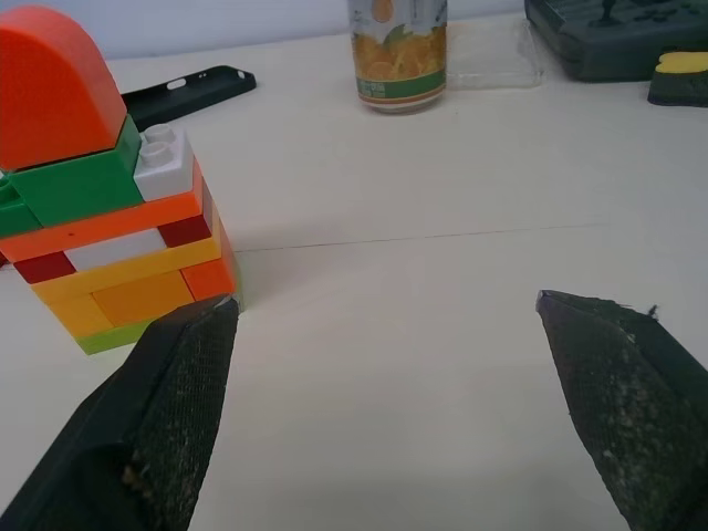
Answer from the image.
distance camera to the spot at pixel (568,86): 31.7 centimetres.
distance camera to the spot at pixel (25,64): 11.2 centimetres.
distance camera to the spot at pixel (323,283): 18.9 centimetres.
